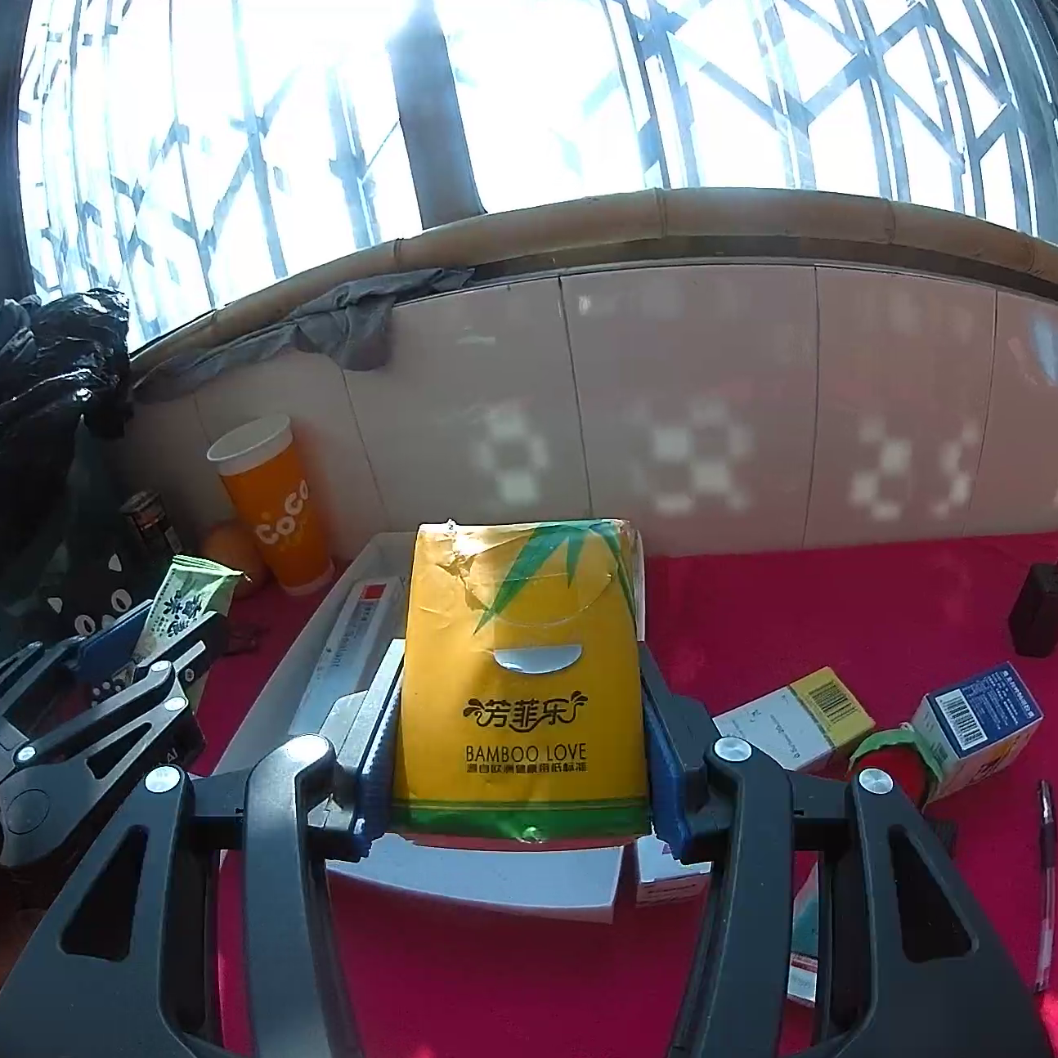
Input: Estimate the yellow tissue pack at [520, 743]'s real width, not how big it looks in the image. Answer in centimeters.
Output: 4.7 cm
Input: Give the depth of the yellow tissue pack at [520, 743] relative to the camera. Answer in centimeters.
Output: 8.8 cm
